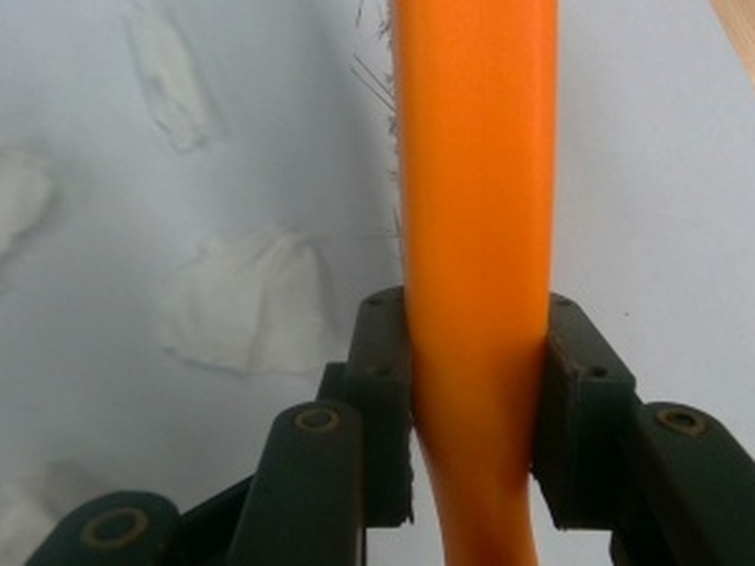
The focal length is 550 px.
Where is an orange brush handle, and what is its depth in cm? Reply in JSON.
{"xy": [473, 44], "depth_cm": 7.2}
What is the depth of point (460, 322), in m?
0.083
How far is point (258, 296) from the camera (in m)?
0.161
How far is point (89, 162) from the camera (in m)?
0.153
